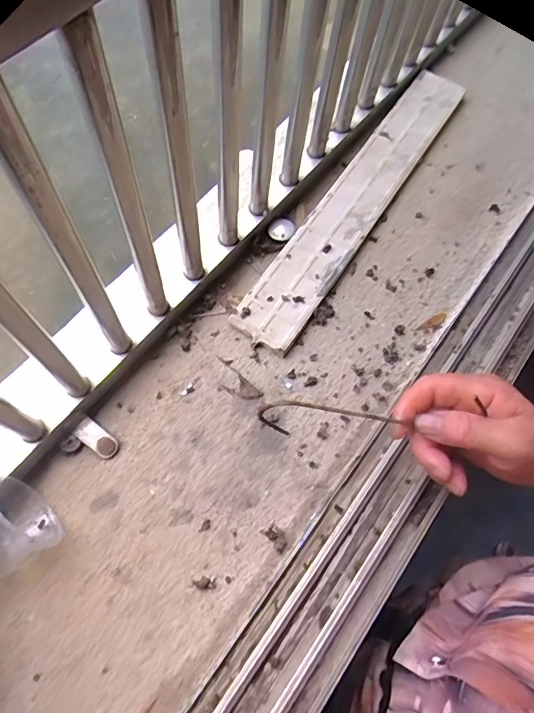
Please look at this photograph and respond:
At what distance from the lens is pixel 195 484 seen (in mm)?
393

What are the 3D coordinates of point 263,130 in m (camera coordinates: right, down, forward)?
(-0.003, -0.187, 0.387)

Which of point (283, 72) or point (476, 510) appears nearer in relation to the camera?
point (283, 72)

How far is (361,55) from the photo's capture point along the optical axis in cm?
46.7

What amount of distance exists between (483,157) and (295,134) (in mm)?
238

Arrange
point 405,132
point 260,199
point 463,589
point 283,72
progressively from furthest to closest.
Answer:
point 405,132
point 260,199
point 463,589
point 283,72

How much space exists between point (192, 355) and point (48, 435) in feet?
0.461

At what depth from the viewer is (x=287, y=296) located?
45.7cm

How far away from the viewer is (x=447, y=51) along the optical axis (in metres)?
0.624

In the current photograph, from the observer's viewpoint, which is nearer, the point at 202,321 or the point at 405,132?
the point at 202,321

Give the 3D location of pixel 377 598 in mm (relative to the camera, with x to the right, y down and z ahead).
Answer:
(80, 174, 338)

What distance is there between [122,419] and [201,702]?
0.221 metres

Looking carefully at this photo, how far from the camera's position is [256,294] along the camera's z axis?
459 mm

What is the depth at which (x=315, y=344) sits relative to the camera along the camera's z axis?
44.8 cm

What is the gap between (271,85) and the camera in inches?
14.14

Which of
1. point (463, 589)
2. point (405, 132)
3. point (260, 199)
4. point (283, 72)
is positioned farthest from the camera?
point (405, 132)

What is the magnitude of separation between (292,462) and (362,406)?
0.081 metres

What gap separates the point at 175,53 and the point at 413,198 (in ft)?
1.087

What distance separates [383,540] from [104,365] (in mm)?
271

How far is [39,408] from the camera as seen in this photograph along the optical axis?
390 millimetres

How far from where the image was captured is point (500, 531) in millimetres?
532

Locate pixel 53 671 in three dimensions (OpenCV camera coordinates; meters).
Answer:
(-0.154, 0.227, 0.338)

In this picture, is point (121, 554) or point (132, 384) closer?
point (121, 554)
